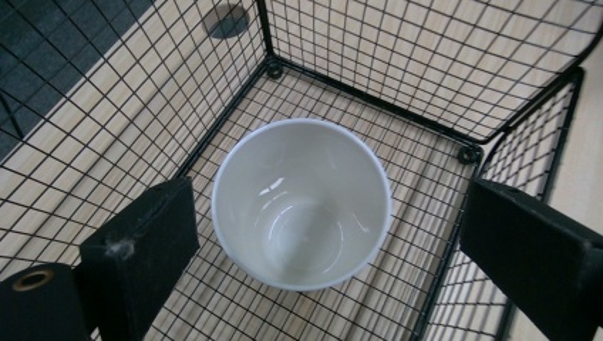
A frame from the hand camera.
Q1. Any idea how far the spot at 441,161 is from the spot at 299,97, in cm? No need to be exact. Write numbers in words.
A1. thirteen centimetres

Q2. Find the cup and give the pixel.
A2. 302,202

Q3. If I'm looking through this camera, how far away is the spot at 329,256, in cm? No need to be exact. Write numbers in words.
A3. twenty-two centimetres

